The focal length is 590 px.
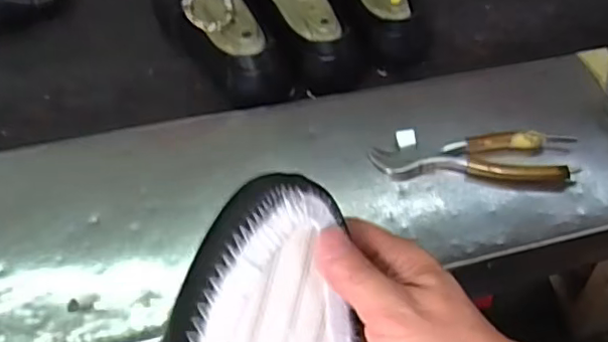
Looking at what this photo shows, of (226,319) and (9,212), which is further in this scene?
(9,212)

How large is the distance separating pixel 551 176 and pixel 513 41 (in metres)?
0.24

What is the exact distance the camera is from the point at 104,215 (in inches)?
22.43

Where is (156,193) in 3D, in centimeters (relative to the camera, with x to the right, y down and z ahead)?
(-12.2, 2.2, 57.4)

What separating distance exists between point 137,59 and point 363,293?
0.54m

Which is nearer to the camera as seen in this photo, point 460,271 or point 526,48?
point 526,48

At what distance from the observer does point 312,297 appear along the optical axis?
31.2cm

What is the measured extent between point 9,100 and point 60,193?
0.20 m

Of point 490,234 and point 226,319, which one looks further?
point 490,234

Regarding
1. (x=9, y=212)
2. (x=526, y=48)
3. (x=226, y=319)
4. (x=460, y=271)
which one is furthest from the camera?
(x=460, y=271)

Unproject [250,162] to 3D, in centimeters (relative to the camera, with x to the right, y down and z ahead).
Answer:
(-4.4, -0.7, 58.6)

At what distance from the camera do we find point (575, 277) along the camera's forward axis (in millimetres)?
1092

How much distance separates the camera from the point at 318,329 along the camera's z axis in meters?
0.31

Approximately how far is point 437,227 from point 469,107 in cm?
14.8

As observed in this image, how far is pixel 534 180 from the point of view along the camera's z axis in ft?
1.70

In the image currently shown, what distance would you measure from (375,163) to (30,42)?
1.520 ft

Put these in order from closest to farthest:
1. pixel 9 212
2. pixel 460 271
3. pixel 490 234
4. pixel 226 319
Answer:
pixel 226 319, pixel 490 234, pixel 9 212, pixel 460 271

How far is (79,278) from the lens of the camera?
20.97 inches

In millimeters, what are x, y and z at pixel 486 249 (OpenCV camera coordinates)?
(157, 68, 488)

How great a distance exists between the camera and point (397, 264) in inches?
12.52

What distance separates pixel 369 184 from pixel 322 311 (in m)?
0.25

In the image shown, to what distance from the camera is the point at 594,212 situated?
1.605 ft

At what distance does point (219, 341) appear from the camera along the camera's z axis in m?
0.29
